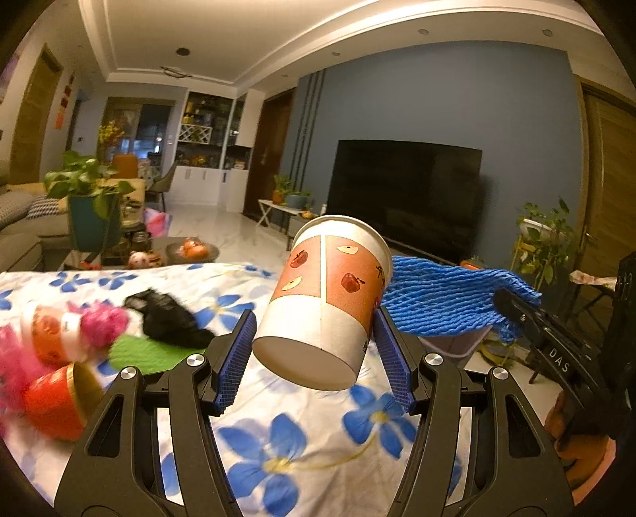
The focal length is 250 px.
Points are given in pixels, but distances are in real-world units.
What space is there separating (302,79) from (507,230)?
340.0 centimetres

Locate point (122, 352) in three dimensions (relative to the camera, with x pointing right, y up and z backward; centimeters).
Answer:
(-19.9, -10.1, -17.3)

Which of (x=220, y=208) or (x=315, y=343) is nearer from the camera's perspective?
(x=315, y=343)

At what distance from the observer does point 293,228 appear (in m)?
2.513

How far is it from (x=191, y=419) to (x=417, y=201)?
1880 mm

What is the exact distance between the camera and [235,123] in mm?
4187

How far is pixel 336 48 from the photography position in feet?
6.726

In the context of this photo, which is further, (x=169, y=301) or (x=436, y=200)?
(x=436, y=200)

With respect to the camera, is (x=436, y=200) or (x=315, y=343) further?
(x=436, y=200)

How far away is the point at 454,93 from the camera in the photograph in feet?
4.687

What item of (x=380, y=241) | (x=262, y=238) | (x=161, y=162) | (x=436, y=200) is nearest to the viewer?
(x=380, y=241)

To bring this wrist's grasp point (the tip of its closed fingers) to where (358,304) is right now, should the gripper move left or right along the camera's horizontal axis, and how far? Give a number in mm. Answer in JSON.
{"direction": "right", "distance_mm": 19}

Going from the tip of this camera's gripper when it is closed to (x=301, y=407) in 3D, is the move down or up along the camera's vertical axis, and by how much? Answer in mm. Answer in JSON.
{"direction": "down", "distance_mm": 114}

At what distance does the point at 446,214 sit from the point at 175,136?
15.825ft

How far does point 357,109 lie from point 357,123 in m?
0.179

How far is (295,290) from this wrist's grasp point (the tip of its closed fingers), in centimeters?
3.2

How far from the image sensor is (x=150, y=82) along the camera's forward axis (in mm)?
2937

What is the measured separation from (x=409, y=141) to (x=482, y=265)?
1.100 m

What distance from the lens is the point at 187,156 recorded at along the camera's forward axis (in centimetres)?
411.6

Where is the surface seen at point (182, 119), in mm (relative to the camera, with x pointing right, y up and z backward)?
(-2670, 2684, -3769)

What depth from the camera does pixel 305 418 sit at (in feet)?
0.622

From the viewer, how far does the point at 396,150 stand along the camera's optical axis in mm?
1784

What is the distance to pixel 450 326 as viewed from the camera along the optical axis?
17.3 cm

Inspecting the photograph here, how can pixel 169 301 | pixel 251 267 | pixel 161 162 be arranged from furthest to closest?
pixel 161 162 → pixel 251 267 → pixel 169 301

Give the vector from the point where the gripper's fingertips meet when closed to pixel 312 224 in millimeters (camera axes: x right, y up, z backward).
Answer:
(-2, 52, -13)

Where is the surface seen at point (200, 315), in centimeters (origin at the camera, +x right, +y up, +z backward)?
(-15.8, -8.6, -29.9)

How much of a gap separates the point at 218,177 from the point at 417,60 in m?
4.218
